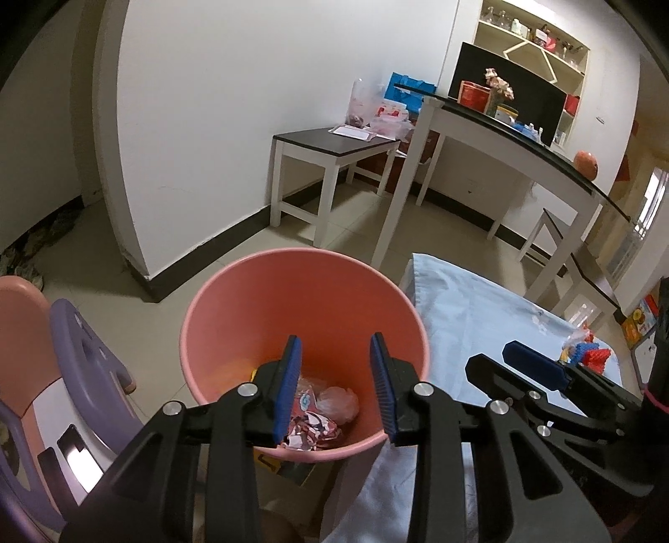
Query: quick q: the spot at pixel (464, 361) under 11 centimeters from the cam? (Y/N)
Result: N.
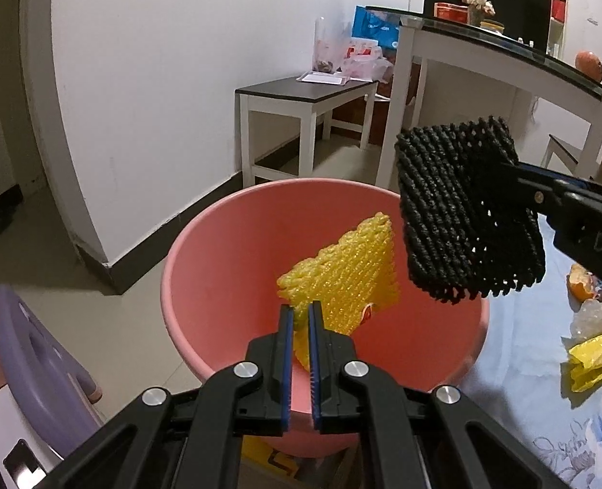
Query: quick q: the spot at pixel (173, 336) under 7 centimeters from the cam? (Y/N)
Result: N.
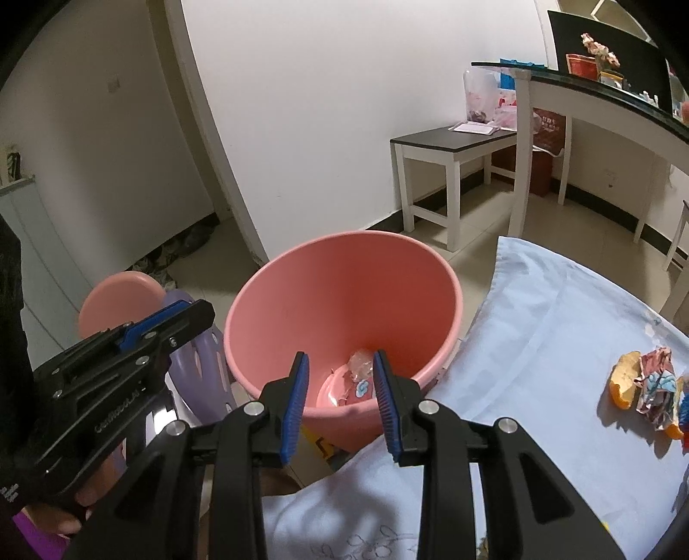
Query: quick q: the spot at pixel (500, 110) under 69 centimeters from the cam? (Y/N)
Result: N.
